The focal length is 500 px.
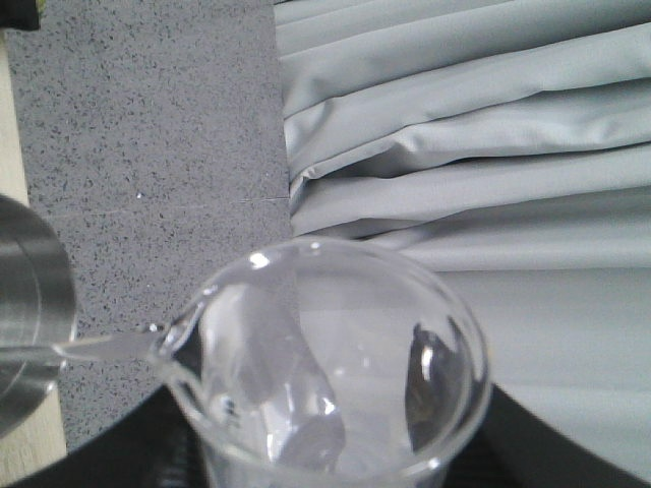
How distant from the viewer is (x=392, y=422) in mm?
88

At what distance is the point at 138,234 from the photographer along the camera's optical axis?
32.8cm

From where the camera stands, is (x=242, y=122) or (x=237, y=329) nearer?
(x=237, y=329)

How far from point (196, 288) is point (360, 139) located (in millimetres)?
220

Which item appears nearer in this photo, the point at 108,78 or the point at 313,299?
the point at 313,299

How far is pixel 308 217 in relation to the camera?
53.8 centimetres

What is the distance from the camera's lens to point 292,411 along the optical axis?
3.63 inches

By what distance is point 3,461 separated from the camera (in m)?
0.218

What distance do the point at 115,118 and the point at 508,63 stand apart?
0.330 m

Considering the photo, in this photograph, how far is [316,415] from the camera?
93 millimetres

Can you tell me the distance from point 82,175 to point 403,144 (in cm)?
28.2

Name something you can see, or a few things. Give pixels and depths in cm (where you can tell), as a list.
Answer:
- clear glass cup (326, 356)
- jigger (24, 306): 10.7 cm

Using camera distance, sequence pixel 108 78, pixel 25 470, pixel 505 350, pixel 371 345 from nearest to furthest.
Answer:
1. pixel 371 345
2. pixel 25 470
3. pixel 108 78
4. pixel 505 350

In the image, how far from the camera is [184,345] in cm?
8.0

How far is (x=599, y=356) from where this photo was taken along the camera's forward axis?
479mm

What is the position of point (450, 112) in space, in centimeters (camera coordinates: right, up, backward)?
(11.1, 11.1, -46.0)

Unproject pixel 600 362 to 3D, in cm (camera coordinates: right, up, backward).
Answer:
(25.7, -12.2, -47.6)
